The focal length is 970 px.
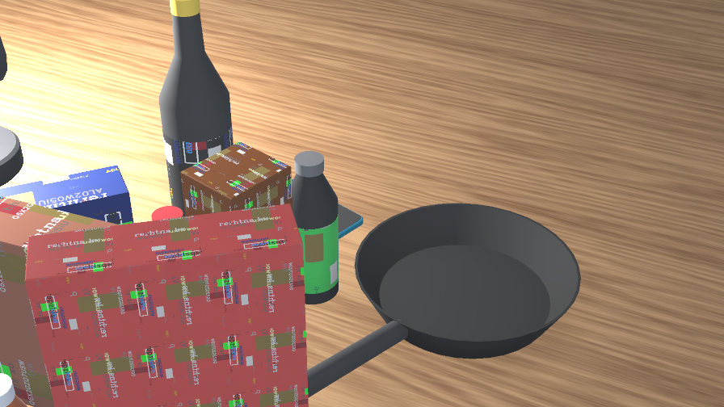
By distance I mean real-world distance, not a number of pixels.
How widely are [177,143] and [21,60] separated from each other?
630mm

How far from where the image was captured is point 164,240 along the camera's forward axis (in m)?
0.679

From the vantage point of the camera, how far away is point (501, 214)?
1.123 metres

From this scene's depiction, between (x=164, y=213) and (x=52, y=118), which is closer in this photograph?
(x=164, y=213)

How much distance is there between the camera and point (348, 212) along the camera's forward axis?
1181 mm

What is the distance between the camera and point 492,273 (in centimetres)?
109.1

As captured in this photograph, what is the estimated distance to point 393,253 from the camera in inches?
43.50

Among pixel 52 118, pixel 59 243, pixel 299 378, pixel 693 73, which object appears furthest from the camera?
pixel 693 73

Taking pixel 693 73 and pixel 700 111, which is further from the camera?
pixel 693 73

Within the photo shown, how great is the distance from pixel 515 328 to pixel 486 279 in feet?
0.276

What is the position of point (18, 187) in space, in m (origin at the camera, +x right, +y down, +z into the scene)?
(-0.381, -0.017, 1.075)

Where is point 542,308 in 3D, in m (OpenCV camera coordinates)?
(0.194, 0.112, 1.041)

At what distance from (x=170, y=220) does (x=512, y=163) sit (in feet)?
2.258

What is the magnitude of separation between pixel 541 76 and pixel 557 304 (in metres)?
0.577

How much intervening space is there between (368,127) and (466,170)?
6.76 inches

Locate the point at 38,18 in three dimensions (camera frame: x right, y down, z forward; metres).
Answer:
(-0.562, -0.321, 1.682)

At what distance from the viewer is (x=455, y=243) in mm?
1135

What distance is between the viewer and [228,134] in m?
1.062

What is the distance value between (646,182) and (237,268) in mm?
742

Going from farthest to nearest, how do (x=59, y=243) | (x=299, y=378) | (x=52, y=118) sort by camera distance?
(x=52, y=118) → (x=299, y=378) → (x=59, y=243)

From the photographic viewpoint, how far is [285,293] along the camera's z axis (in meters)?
0.699

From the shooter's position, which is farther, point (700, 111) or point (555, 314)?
point (700, 111)

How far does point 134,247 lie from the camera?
67.2 centimetres
